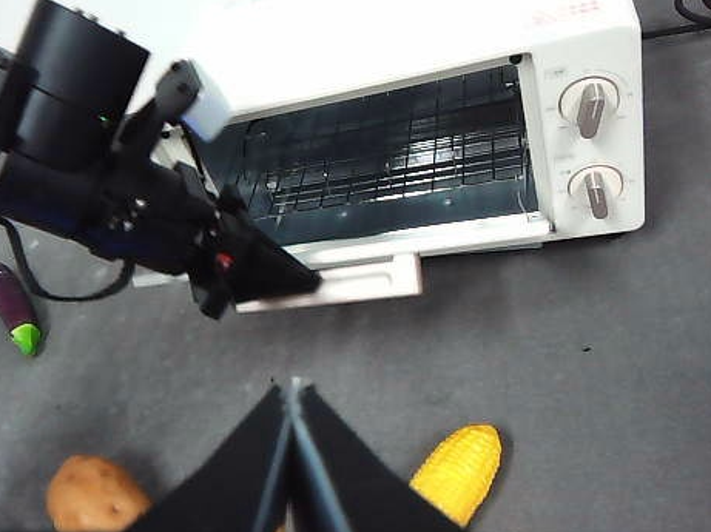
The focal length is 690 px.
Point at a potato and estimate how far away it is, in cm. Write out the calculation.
Pixel: (96, 494)
Edge pixels: (45, 494), (145, 494)
Size in the image = 145 - 45 = 100 px
Actual size: about 7.6 cm
Depth = focal length * actual size / size in the image = 690 * 7.6 / 100 = 52.4 cm
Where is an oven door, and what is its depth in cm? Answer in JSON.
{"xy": [332, 276], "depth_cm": 52.7}
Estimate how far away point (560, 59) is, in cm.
43.8
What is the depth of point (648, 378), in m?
0.48
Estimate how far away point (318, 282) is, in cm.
50.7
